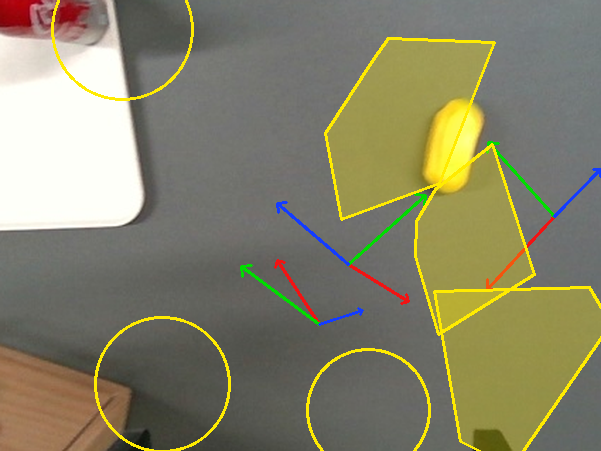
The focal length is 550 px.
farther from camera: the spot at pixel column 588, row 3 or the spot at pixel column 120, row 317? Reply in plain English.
The spot at pixel column 120, row 317 sits farther back.

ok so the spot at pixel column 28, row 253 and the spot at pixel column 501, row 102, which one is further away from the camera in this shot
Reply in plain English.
the spot at pixel column 28, row 253

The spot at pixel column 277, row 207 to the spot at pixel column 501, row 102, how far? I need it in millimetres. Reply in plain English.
About 235 millimeters apart.

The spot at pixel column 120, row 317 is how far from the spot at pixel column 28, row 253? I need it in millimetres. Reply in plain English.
It's about 118 millimeters.

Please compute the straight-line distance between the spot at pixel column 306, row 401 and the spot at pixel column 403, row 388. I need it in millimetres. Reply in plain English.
Best guess: 110 millimeters.

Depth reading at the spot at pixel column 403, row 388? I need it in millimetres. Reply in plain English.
Roughly 583 millimeters from the viewpoint.

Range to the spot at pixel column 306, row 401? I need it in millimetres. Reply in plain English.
I'd say 602 millimeters.

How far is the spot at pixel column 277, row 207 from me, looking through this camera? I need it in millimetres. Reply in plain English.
Close to 549 millimeters.

